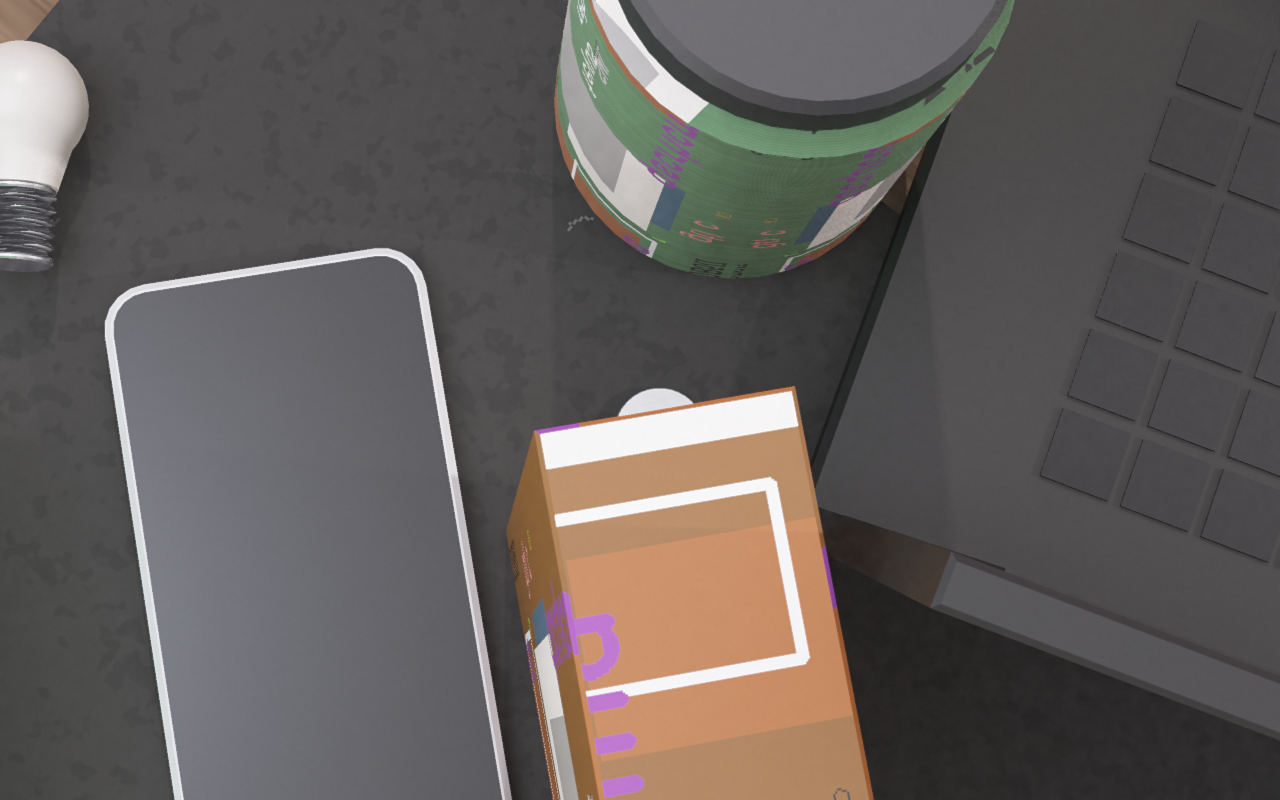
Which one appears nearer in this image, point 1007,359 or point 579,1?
point 579,1

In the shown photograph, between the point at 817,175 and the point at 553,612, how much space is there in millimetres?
102

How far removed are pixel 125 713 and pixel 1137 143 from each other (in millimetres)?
257

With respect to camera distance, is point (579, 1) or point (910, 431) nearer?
point (579, 1)

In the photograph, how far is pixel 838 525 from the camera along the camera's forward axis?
0.47 metres

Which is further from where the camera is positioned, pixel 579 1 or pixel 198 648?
pixel 198 648

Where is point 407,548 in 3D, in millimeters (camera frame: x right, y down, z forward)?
(-50, 32, 547)

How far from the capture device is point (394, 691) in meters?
0.54

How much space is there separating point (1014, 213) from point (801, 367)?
58 mm

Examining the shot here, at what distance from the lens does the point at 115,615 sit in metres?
0.55

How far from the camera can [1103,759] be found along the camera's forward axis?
561 millimetres

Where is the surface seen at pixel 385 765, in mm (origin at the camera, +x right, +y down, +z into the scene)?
(-54, 78, 540)

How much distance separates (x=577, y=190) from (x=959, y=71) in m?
0.14

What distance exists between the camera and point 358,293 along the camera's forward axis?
554 millimetres

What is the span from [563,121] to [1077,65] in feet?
0.39

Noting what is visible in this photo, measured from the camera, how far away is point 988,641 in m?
0.56

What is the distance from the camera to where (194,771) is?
53.7cm

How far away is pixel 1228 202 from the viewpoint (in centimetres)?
56.8

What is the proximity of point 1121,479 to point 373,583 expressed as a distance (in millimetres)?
165

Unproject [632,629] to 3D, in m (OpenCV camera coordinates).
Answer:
(-0.001, 0.034, 0.377)

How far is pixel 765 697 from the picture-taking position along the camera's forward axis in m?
0.38
